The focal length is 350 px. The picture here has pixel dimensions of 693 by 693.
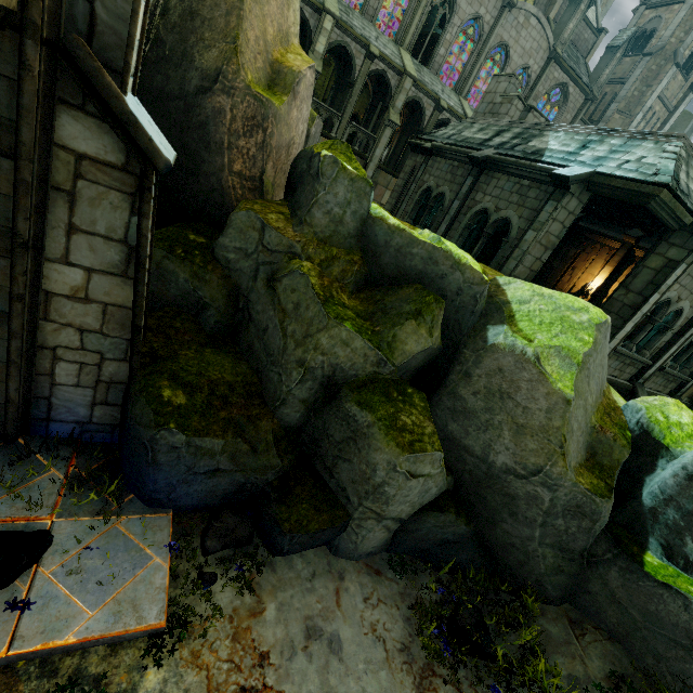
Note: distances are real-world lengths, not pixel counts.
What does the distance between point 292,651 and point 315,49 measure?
86.6 ft

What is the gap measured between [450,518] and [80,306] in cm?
523

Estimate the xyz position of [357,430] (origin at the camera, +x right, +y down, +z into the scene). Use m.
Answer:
(0.14, 1.07, 4.41)

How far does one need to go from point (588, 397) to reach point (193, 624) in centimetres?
583

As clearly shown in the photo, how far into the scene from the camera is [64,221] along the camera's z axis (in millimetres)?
3182

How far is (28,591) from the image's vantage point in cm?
313

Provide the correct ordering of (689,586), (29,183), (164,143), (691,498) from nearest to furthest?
(29,183)
(164,143)
(689,586)
(691,498)

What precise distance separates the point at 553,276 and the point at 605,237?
10.9 ft

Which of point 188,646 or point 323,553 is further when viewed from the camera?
point 323,553

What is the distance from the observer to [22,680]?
9.20 feet

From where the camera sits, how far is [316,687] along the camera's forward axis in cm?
359

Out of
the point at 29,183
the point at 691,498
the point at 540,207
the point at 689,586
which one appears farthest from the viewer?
the point at 540,207

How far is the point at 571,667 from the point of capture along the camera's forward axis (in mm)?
4191

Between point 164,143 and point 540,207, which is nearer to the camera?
point 164,143

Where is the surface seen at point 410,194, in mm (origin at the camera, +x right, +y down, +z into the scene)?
(2995, -7073, 16109)

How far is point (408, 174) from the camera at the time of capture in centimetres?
1675

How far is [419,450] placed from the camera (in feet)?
13.8

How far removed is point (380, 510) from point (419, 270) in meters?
3.44

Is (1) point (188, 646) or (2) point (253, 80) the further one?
(2) point (253, 80)

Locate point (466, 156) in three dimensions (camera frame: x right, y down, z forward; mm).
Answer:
(4548, -7224, 13172)

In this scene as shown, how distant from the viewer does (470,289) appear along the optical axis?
17.0 ft

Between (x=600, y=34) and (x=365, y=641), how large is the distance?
154 feet

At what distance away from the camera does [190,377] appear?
434cm
